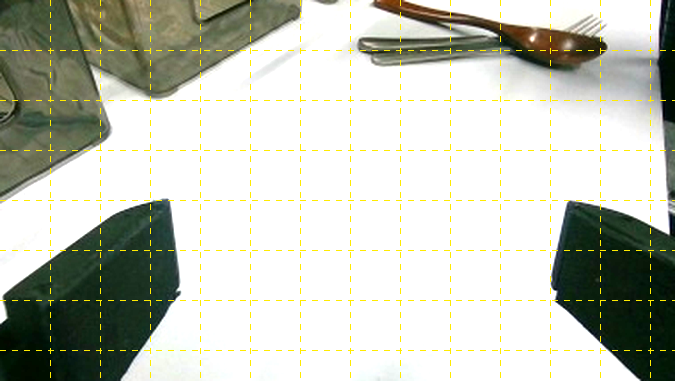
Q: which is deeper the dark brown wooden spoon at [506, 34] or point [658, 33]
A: Point [658, 33].
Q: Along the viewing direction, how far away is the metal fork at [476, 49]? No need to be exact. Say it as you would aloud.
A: Twenty-nine centimetres.
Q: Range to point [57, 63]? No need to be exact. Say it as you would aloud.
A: Sixteen centimetres.
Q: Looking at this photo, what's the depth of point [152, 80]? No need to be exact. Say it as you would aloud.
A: Twenty-one centimetres.
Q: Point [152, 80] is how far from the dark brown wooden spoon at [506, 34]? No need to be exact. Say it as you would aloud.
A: Twenty-six centimetres.
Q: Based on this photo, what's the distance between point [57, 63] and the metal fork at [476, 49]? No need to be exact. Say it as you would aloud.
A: Twenty-seven centimetres.
